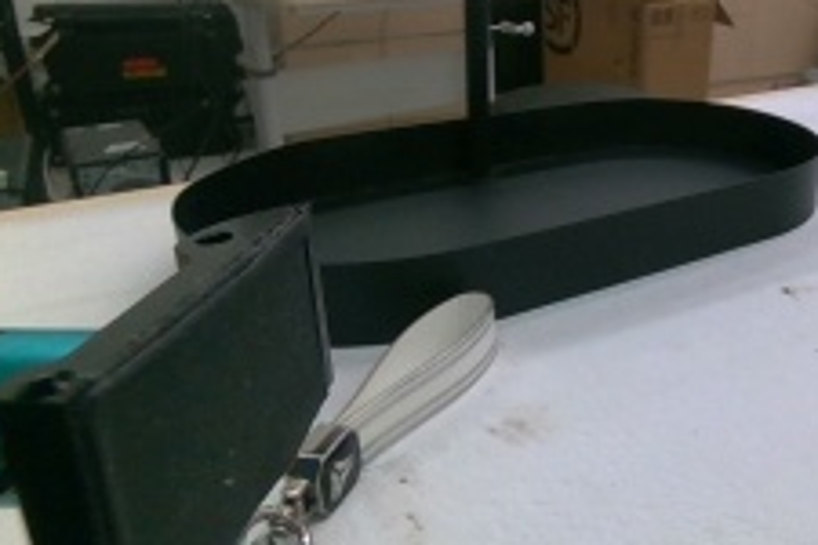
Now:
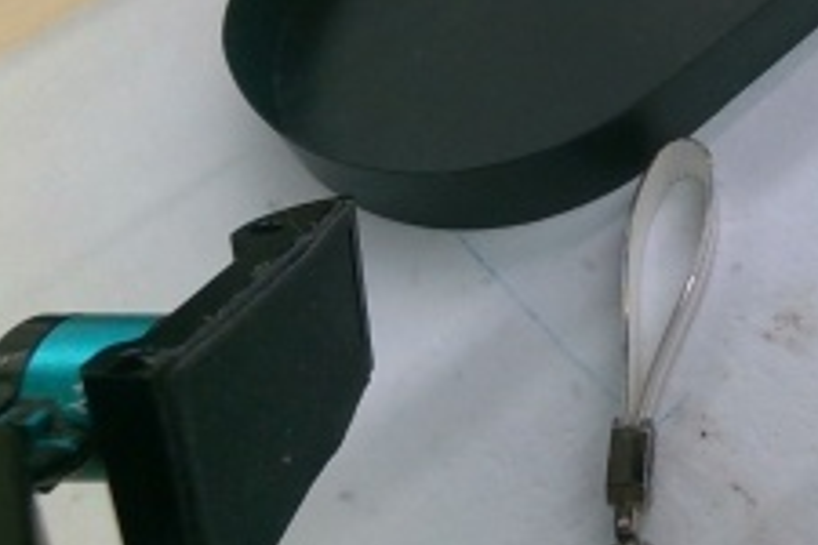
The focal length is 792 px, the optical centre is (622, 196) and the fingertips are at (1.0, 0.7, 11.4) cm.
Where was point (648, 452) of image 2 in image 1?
[344, 466]
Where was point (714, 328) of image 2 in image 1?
[451, 421]
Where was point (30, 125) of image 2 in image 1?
out of view
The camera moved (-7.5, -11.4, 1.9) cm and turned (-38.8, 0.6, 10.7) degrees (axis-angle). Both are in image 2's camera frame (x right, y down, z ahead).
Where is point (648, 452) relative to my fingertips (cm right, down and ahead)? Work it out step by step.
In image 1: (344, 466)
Lens distortion: small
With the camera's turn undone = (344, 466) rotated by (38.8, -0.6, -10.7) degrees = (341, -39)
Parallax in y = -39 - 452 = -491 px
Pixels from centre = -39 - 196 = -235 px
Depth = (focal length · move down - pixels from centre · move ahead) / parallax = (792 · (-11.4) - (-235) · 1.9) / (-491) = (-9028.8 - (-446.5)) / (-491) = -8582.3 / (-491) = 17.5 cm
Right of the camera = (x - centre x) · depth / focal length = (648 - 622) · 17.5 / 792 = 0.6 cm
Down from the camera = (y - centre y) · depth / focal length = (452 - 196) · 17.5 / 792 = 5.7 cm
From the fingertips = (right, down, depth) - fingertips = (0.6, 5.7, 17.5) - (1.0, 0.7, 11.4) = (-0.4, 5.0, 6.1) cm
Between the fingers? no
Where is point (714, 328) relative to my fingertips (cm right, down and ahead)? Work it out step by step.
In image 1: (451, 421)
Lens distortion: small
With the camera's turn undone = (451, 421) rotated by (38.8, -0.6, -10.7) degrees = (430, -104)
Parallax in y = -104 - 328 = -432 px
Pixels from centre = -104 - 196 = -300 px
Depth = (focal length · move down - pixels from centre · move ahead) / parallax = (792 · (-11.4) - (-300) · 1.9) / (-432) = (-9028.8 - (-570)) / (-432) = -8458.8 / (-432) = 19.6 cm
Right of the camera = (x - centre x) · depth / focal length = (714 - 622) · 19.6 / 792 = 2.3 cm
Down from the camera = (y - centre y) · depth / focal length = (328 - 196) · 19.6 / 792 = 3.3 cm
From the fingertips = (right, down, depth) - fingertips = (2.3, 3.3, 19.6) - (1.0, 0.7, 11.4) = (1.3, 2.6, 8.2) cm
Between the fingers? no
